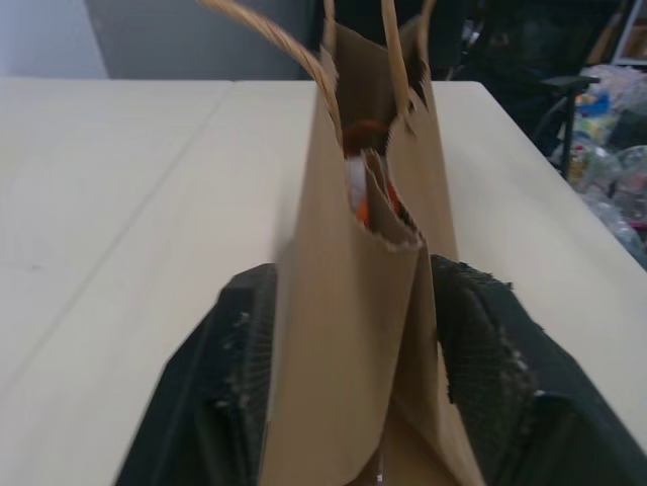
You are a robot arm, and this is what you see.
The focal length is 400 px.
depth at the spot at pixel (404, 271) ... 8.4 cm
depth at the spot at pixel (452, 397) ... 8.1 cm
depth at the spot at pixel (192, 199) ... 34.5 cm
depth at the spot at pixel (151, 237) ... 30.3 cm
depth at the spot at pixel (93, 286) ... 26.0 cm
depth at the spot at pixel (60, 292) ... 25.5 cm
